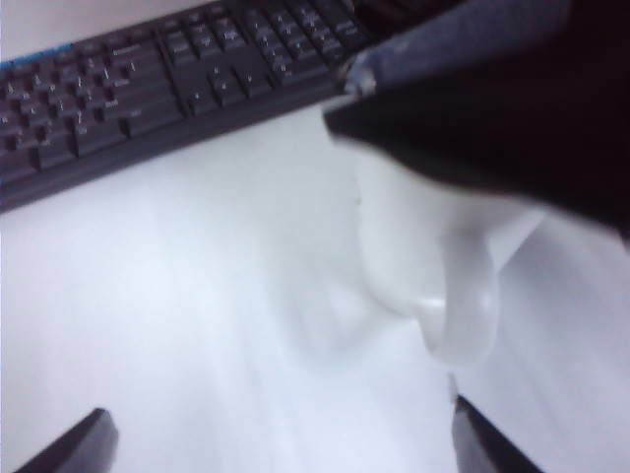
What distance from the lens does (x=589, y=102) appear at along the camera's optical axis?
0.328 feet

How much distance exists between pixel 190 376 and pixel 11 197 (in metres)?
0.17

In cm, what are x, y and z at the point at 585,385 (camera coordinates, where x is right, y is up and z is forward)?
(12.8, -7.3, 22.0)

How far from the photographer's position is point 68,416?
22.2 cm

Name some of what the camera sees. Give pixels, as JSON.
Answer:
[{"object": "cup", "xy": [442, 287]}]

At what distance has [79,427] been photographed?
8.8 centimetres

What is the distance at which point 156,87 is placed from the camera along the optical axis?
314 mm

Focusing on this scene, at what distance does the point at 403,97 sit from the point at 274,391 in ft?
0.53

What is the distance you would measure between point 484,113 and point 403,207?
0.06 m

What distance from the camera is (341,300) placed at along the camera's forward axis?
0.25 meters

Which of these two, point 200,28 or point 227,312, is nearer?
point 227,312

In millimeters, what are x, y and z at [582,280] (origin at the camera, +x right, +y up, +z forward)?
(144, -24, 250)

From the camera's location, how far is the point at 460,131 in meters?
0.11

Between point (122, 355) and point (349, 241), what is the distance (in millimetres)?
140

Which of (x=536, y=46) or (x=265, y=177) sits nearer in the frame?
(x=536, y=46)

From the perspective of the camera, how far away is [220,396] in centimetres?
22.4

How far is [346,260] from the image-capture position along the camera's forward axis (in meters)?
0.26

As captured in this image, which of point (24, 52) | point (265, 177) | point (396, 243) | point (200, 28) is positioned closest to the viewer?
point (396, 243)
